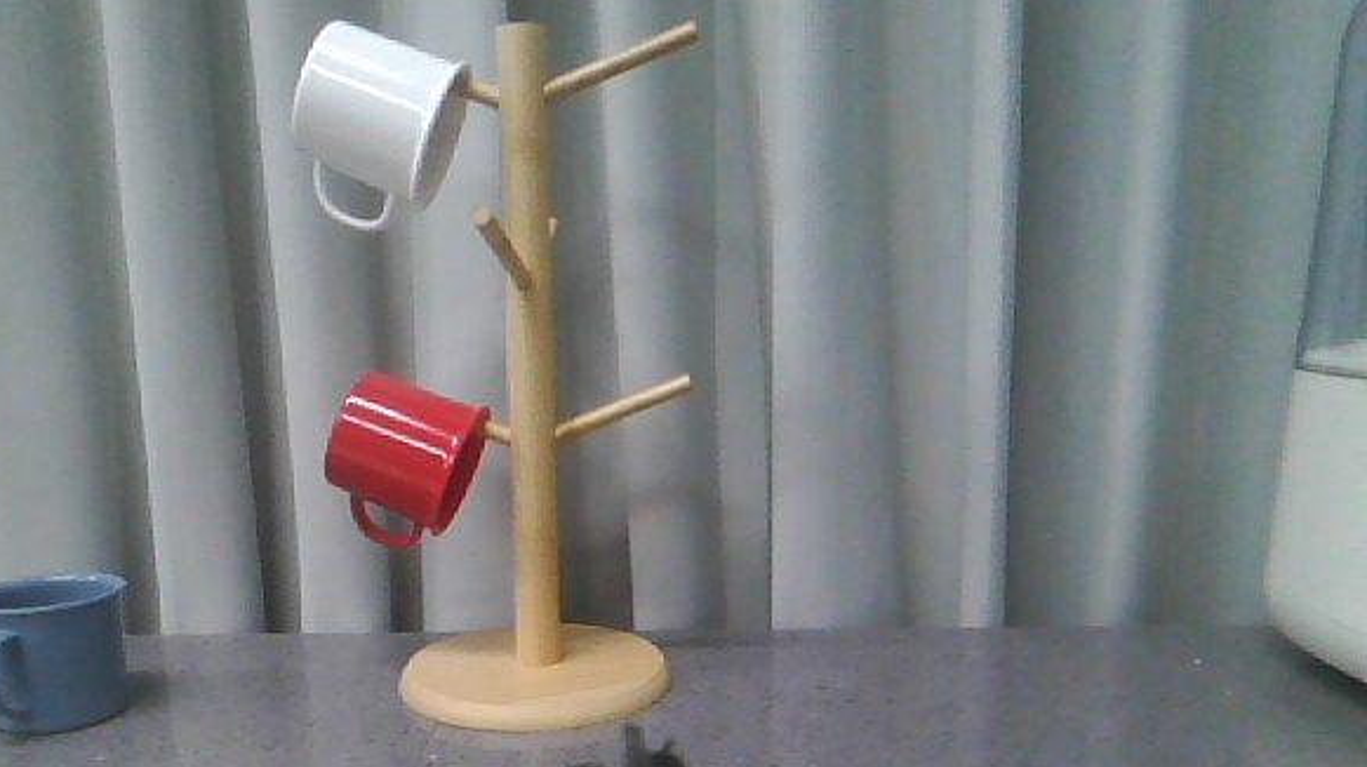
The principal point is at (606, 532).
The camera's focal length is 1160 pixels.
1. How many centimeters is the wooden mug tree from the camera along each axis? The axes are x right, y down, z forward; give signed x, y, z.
(-3.8, -3.5, 61.4)
